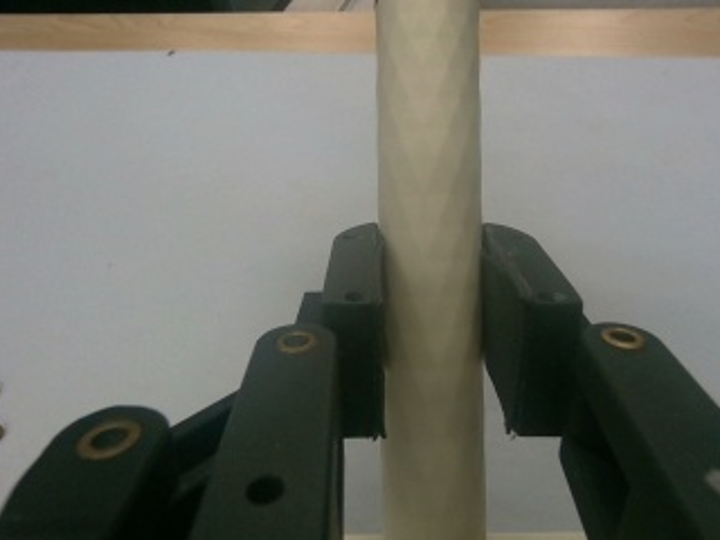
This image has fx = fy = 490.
**Does the cream brush handle seen at (428,169) or the spot at (617,79) sit farther from the camera?**
the spot at (617,79)

**Guess how far the spot at (604,102) is from the lens.**
24 cm

**how much further back is the spot at (516,82) compared to the spot at (507,217)**
6 cm

**I'd like the distance from the camera to the spot at (446,466).**
9 cm

**The spot at (700,361) — depth?**
15 cm

**Quick one: depth of the spot at (448,451)?**
9 cm

